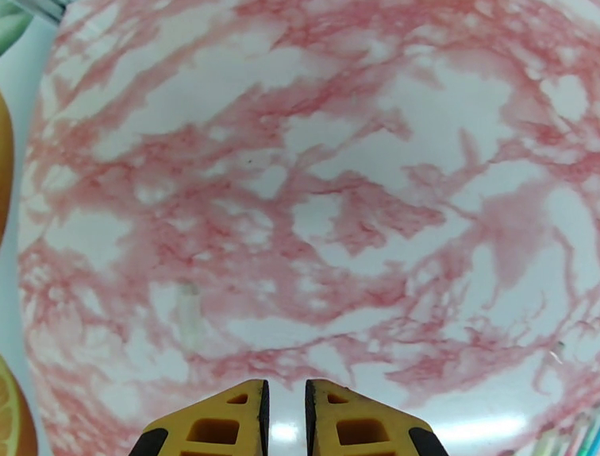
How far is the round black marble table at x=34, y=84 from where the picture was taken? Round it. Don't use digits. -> no round black marble table in view
Camera-to-pink-and-white marbled table at x=336, y=179 range? Round it. Don't use digits. -> eight inches
